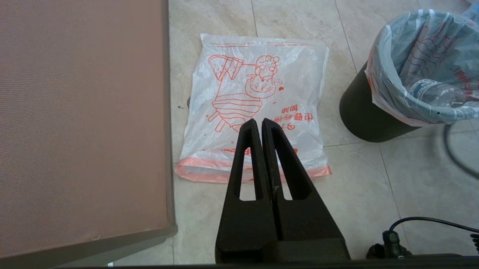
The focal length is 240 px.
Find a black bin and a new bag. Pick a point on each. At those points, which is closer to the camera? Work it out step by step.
Black bin: at (368, 119), depth ≈ 62.8 cm
New bag: at (254, 93), depth ≈ 72.4 cm
Compare the depths: 62.8 < 72.4
Answer: black bin
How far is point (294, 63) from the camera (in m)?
0.73
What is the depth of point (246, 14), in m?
0.88
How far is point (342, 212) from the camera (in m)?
0.66
